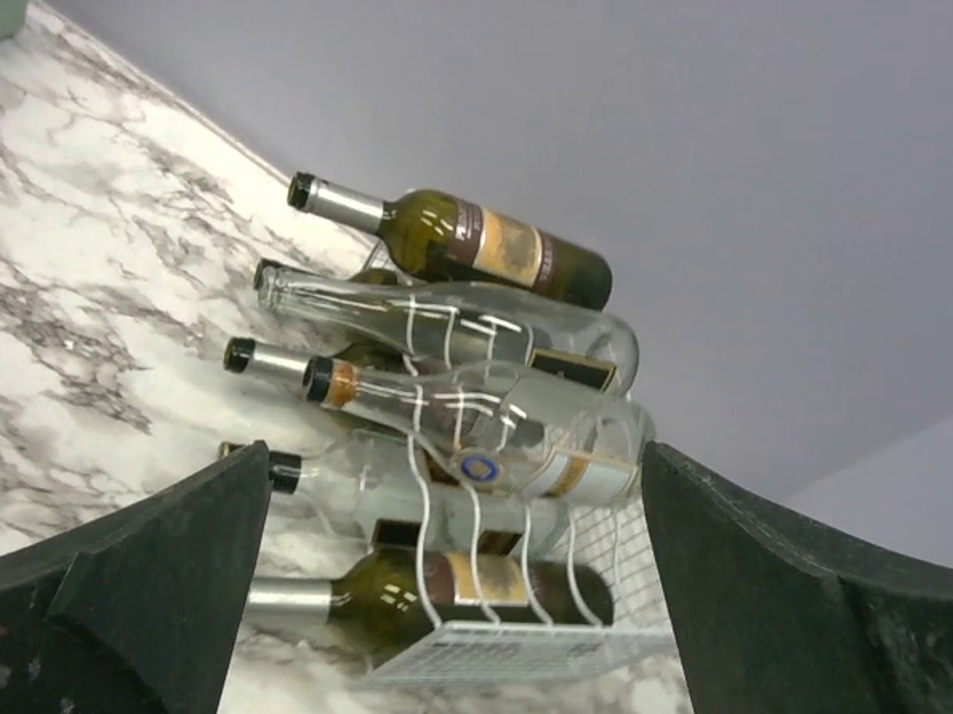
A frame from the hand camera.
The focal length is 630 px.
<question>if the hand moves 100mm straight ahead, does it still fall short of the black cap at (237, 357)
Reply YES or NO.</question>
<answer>YES</answer>
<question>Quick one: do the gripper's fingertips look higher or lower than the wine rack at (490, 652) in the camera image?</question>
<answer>higher</answer>
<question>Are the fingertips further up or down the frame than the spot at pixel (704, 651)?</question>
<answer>up</answer>
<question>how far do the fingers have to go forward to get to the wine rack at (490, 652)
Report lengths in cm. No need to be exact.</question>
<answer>4cm</answer>
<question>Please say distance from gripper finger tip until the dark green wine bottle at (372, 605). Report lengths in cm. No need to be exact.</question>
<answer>30cm</answer>
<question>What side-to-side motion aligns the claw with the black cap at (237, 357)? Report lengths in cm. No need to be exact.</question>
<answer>17cm to the left</answer>
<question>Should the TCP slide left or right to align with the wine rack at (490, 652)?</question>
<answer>right</answer>
